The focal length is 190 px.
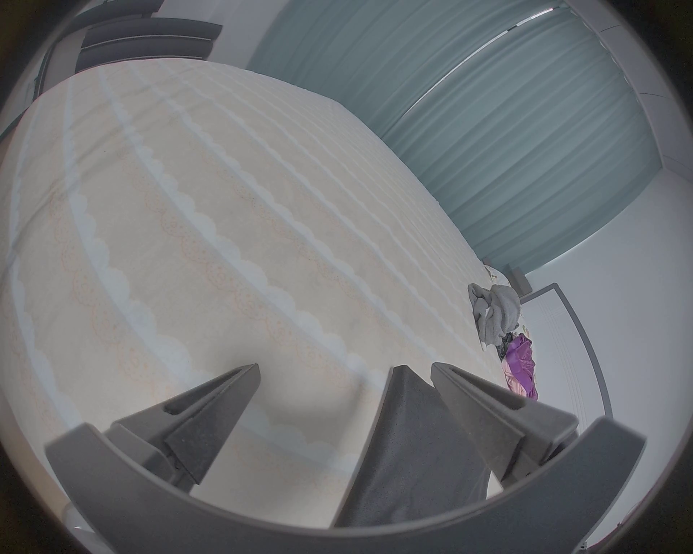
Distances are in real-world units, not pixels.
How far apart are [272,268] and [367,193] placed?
268mm

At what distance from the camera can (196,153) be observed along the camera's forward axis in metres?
0.140

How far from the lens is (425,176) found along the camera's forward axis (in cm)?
126.2

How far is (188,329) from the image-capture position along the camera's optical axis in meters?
0.089

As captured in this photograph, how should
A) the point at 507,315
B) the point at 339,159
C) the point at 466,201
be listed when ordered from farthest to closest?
the point at 466,201, the point at 507,315, the point at 339,159

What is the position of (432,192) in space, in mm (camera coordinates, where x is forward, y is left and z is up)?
(1308, -682, 669)

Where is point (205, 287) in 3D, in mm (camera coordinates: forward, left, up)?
(107, 93, -7)

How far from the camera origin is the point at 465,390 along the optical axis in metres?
0.060

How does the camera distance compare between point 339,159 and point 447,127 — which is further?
point 447,127

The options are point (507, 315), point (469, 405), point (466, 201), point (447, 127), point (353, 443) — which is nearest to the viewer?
point (469, 405)

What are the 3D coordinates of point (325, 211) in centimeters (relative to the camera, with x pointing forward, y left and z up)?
(22.6, 2.6, 8.2)

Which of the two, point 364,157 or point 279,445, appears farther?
point 364,157

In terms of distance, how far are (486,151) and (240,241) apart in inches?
63.51

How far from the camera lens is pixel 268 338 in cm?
11.9

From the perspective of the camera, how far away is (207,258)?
0.115m

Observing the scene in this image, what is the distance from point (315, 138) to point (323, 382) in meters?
0.419

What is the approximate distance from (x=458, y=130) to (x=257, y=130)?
143.9cm

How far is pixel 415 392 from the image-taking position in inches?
6.17

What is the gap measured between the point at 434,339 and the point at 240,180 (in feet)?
1.037

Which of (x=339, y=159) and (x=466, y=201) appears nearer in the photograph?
(x=339, y=159)

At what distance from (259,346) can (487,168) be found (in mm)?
1651

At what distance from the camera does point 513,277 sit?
1276 mm

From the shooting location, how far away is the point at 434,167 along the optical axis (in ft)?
3.942
